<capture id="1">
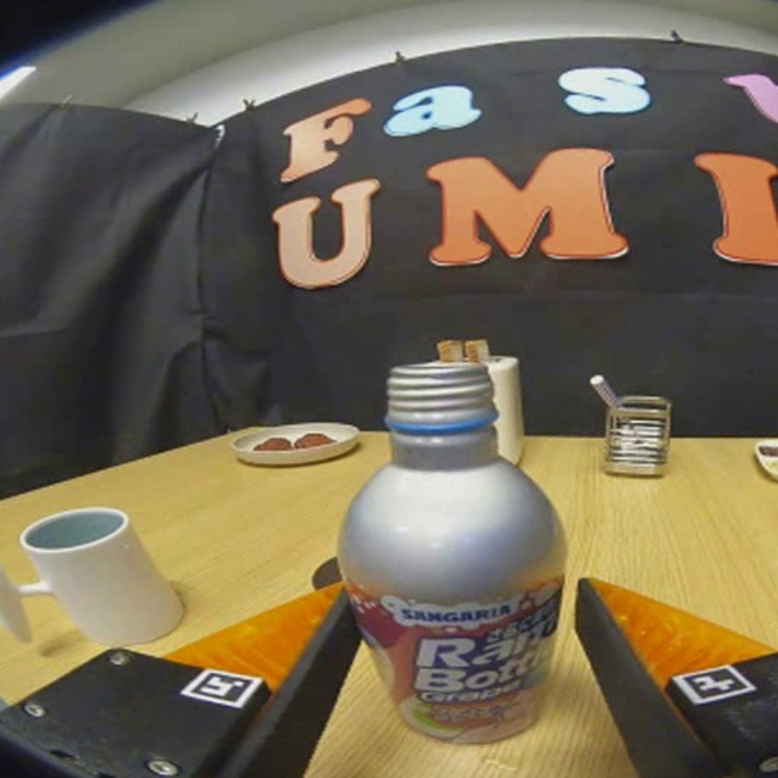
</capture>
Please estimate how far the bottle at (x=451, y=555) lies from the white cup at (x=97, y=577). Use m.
approx. 0.246 m
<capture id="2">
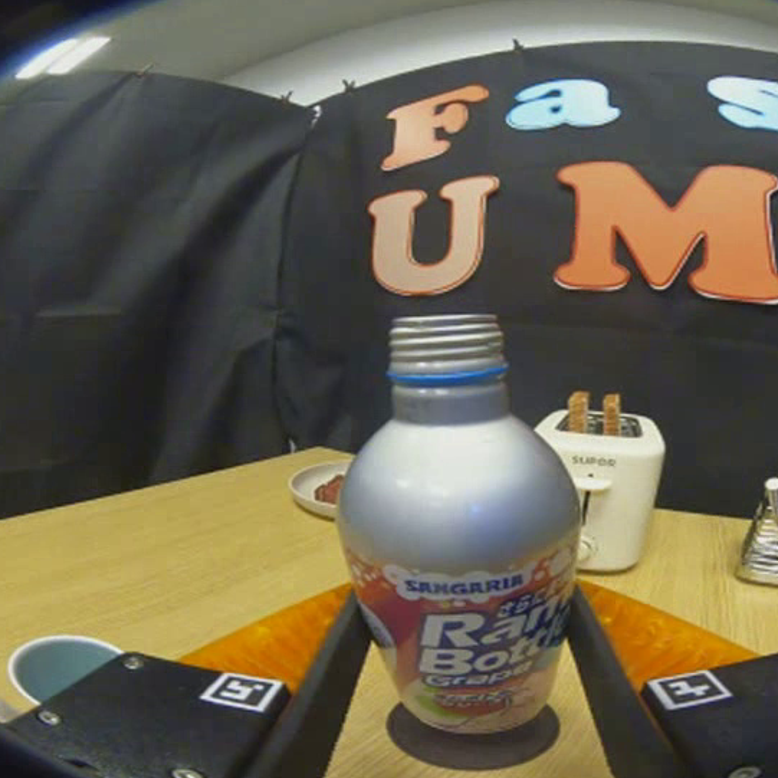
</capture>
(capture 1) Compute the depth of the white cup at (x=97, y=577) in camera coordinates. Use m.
approx. 0.210 m
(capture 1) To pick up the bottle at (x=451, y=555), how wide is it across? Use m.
approx. 0.065 m
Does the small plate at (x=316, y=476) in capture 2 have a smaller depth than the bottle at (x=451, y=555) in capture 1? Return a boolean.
false
